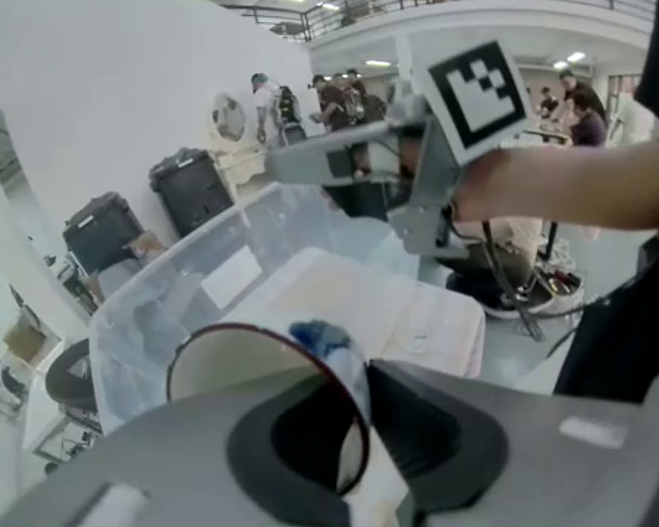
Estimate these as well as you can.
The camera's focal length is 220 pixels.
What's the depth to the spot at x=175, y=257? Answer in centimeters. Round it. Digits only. 44
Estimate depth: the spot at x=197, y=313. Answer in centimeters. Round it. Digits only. 50
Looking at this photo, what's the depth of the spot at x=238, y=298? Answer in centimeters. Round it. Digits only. 59
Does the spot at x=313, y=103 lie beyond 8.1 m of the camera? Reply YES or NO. NO.
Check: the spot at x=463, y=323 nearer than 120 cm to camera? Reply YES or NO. YES.
